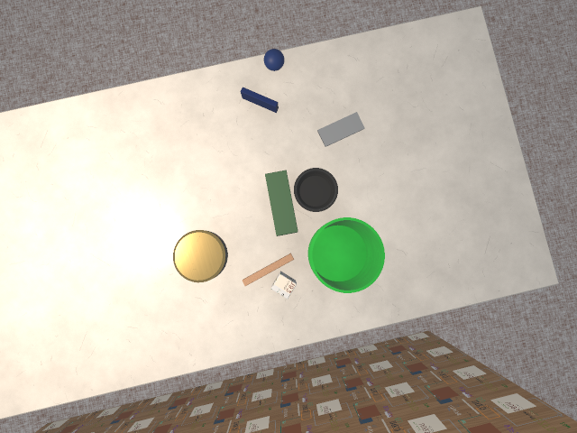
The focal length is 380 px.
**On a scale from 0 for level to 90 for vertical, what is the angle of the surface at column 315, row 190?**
about 0 deg

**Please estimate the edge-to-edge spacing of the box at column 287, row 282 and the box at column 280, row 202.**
about 0.059 meters

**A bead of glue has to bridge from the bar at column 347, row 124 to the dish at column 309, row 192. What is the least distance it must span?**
about 0.044 meters

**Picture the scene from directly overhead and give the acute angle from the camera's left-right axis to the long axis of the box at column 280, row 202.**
about 79 deg

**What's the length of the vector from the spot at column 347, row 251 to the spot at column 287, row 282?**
about 0.126 meters

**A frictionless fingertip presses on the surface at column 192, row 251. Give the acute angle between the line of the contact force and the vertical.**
about 0 deg

